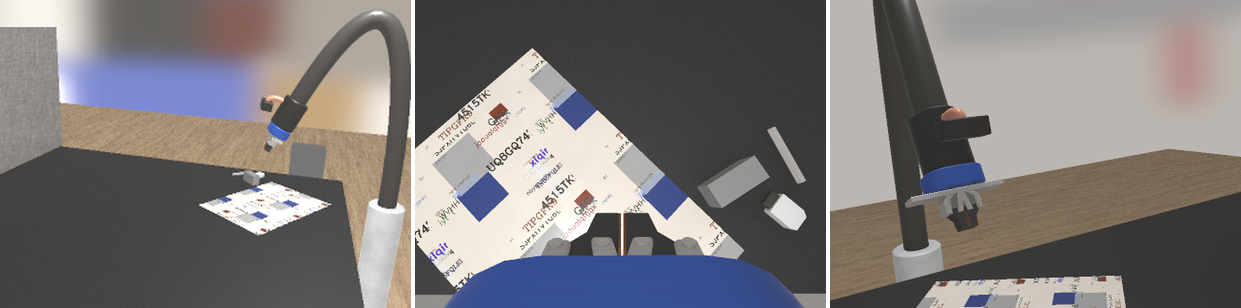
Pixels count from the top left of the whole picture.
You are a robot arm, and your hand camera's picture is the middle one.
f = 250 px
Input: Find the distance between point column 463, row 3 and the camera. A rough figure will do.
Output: 0.27 metres.
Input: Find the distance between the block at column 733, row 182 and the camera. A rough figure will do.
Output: 0.22 metres.
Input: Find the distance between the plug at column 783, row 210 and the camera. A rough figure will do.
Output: 0.23 metres.
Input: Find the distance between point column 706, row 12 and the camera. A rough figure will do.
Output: 0.28 metres.
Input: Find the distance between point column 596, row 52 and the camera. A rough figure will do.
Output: 0.27 metres.
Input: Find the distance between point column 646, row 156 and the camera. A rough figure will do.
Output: 0.25 metres.
